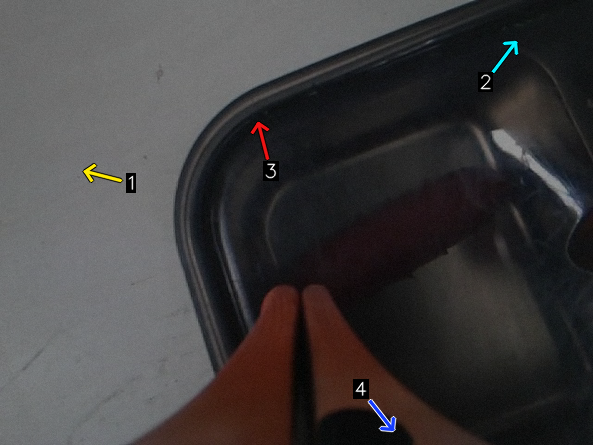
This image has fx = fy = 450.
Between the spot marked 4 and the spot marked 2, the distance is 15 cm.
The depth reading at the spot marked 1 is 18 cm.
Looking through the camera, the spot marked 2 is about 17 cm away.
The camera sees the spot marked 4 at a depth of 6 cm.
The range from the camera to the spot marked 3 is 17 cm.
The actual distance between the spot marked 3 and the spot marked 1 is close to 7 cm.
